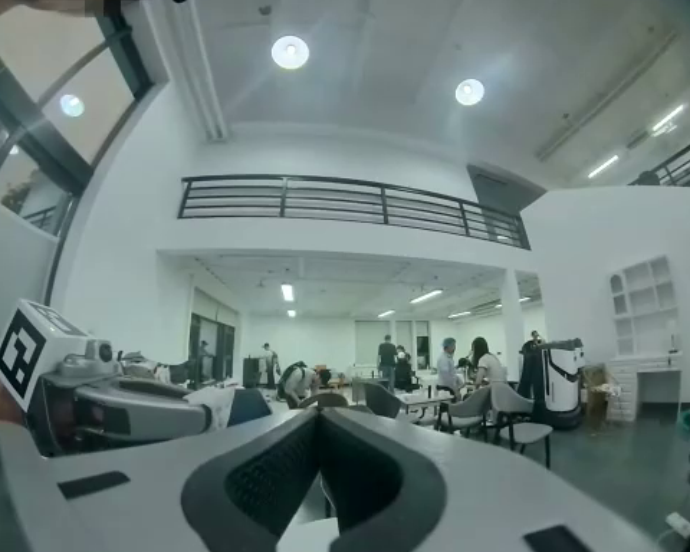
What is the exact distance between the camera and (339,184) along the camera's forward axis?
3776mm

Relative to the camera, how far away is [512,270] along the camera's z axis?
3802 millimetres

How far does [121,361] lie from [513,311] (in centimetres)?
564.4

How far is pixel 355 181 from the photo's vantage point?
3804 mm

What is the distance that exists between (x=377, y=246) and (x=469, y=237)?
189.0cm

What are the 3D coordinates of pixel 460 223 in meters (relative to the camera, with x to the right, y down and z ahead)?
(2.320, -1.068, 4.141)

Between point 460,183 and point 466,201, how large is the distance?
791 mm

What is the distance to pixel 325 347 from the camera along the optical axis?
277.47 inches

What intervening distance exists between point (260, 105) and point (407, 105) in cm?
324.2

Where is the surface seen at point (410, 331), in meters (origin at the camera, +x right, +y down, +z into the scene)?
(2.472, 2.031, 7.858)

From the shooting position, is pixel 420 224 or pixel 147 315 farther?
pixel 420 224

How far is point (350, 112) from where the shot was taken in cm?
420.1

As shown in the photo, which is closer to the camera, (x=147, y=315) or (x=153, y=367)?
(x=153, y=367)

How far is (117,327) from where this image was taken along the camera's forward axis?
5.756 ft

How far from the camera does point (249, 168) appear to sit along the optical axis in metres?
3.729

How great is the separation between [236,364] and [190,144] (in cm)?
635.7

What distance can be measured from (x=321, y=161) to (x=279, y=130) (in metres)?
1.276

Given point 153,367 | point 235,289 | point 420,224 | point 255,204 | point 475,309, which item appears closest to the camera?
point 153,367

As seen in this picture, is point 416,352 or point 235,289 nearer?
point 235,289

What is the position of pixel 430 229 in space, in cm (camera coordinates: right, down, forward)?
(151.2, -83.3, 375.3)

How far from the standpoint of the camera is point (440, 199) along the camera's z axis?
4244 mm

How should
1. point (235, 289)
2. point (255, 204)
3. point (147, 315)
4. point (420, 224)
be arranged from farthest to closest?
point (235, 289)
point (420, 224)
point (255, 204)
point (147, 315)

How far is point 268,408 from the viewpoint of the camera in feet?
5.693
